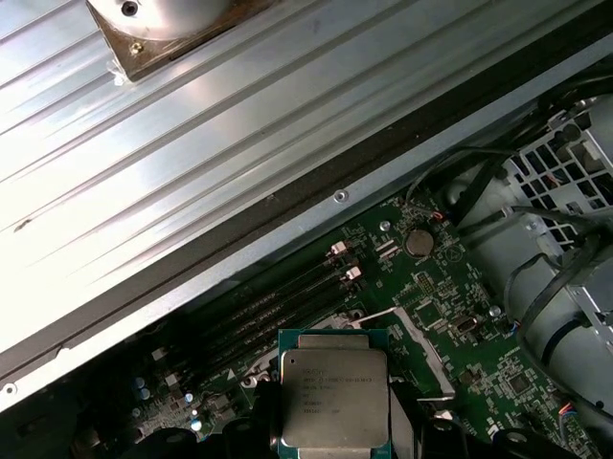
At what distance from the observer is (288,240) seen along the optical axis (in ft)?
0.458

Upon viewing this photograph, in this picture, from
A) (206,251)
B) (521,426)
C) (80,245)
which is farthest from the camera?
(80,245)

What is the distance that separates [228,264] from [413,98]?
9.05 inches

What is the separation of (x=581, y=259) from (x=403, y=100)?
0.556 ft

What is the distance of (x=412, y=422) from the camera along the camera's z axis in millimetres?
112

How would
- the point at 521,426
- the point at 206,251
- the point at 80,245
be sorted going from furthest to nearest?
the point at 80,245, the point at 521,426, the point at 206,251

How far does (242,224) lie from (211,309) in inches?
6.35

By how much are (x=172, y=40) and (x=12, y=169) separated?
0.548 feet

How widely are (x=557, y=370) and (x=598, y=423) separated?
0.046 meters

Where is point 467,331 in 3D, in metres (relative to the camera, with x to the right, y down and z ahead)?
(0.115, 0.069, 0.270)

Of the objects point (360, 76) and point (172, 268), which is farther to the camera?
point (360, 76)

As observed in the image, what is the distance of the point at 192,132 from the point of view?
303 mm

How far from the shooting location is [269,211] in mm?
141

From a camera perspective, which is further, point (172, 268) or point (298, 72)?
point (298, 72)

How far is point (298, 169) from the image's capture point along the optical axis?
0.297m

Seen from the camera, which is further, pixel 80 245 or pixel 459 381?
pixel 80 245

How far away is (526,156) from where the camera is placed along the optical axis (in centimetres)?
26.5

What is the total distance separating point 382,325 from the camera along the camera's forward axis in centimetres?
27.7

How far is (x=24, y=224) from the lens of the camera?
11.81 inches

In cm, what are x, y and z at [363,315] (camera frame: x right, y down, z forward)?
(4.2, 5.9, 27.8)

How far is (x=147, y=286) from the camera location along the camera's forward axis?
0.140 m

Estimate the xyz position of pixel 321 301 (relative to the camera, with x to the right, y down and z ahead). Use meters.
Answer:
(0.011, 0.049, 0.279)

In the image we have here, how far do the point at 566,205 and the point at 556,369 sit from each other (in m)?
0.122
